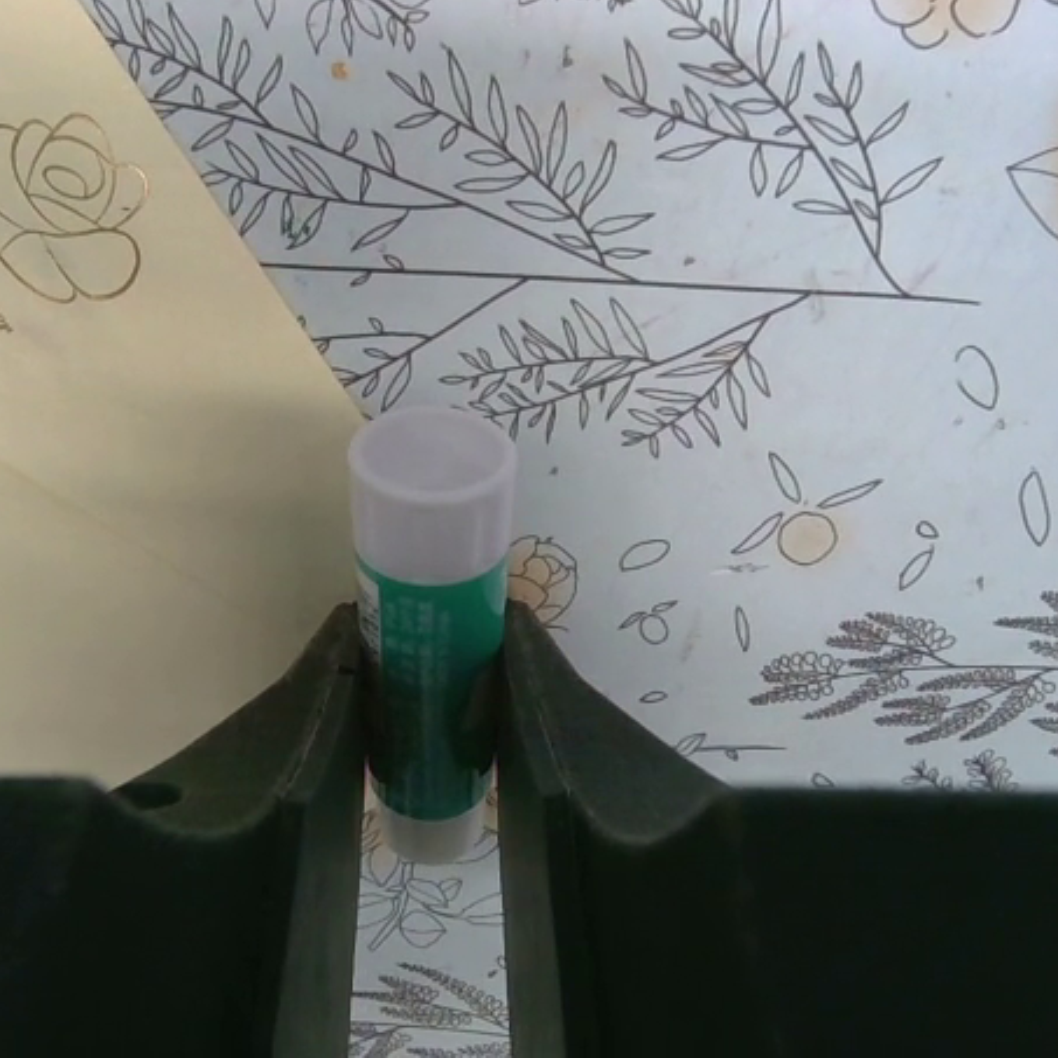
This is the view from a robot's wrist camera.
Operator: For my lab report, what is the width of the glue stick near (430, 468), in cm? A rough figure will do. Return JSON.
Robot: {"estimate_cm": 2}
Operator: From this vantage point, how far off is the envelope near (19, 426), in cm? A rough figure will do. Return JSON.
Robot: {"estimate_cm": 14}
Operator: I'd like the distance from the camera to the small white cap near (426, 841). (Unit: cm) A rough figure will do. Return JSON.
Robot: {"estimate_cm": 14}
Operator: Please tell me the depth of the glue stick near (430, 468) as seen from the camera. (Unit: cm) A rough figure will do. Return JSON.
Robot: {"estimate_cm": 10}
